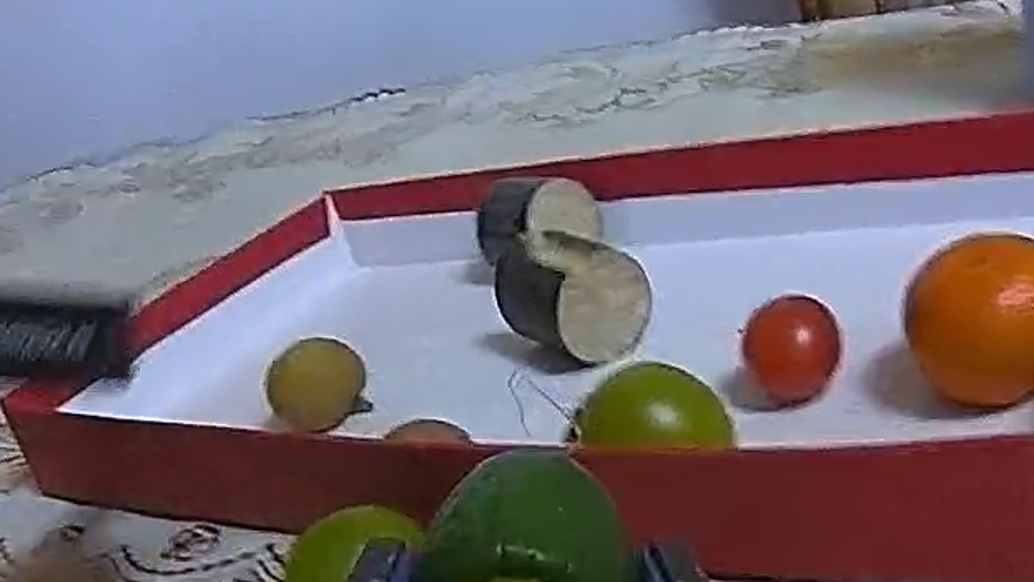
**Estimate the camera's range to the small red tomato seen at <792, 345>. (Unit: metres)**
0.305 m from the camera.

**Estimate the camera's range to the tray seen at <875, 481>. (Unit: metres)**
0.222 m from the camera.

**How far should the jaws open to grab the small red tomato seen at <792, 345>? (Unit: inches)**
1.0 in, roughly.

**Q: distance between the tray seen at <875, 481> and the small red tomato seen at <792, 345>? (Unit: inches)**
Looks like 3.4 in.

